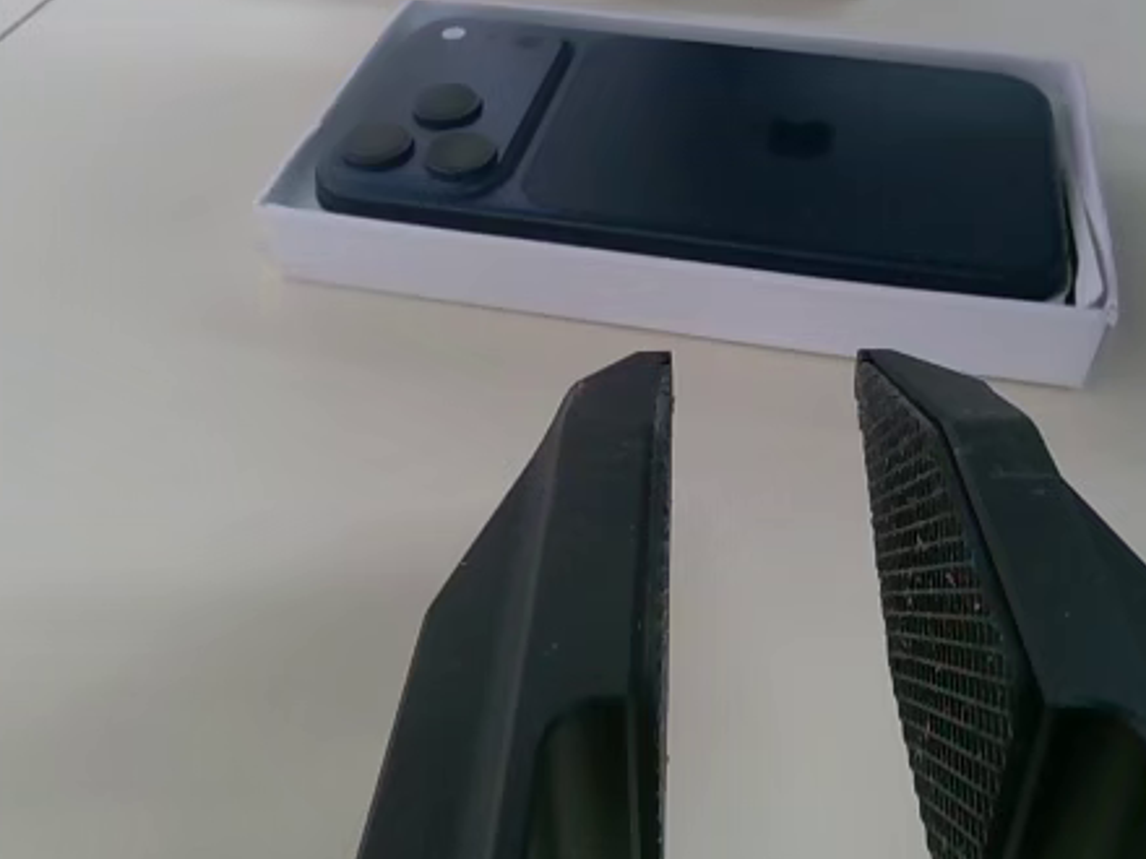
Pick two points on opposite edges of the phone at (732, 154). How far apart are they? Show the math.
True span ≈ 15.2 cm
Endpoints: (349, 111), (1063, 192)
Span in pixels = √((1063 - 349)² + (192 - 111)²) = 719 px
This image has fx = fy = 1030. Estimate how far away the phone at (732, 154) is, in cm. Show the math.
Depth = focal length · true span / span in pixels = 1030 · 15.2 / 719 = 21.8 cm
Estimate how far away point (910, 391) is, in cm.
8.5
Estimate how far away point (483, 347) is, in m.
0.214
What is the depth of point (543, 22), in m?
0.253
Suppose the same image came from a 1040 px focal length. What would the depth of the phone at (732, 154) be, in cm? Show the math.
Depth = focal length · true span / span in pixels = 1040 · 15.2 / 719 = 22.0 cm
